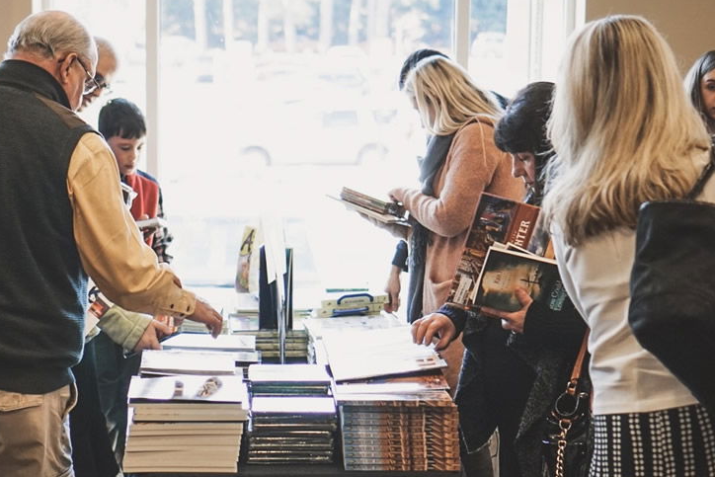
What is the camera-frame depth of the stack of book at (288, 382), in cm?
214.1
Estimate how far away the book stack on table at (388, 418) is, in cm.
196.7
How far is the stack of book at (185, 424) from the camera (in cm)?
192.8
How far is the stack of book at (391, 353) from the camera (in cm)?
232.4
